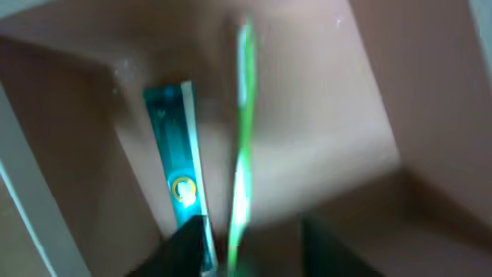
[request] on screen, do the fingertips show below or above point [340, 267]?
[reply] Above
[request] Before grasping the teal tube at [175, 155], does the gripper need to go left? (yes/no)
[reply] Yes
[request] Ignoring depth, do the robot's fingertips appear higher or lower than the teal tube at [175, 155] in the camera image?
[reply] Lower
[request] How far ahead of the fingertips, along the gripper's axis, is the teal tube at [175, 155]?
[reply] 6.8 centimeters
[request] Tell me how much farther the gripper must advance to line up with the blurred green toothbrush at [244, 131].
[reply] 8.9 centimeters
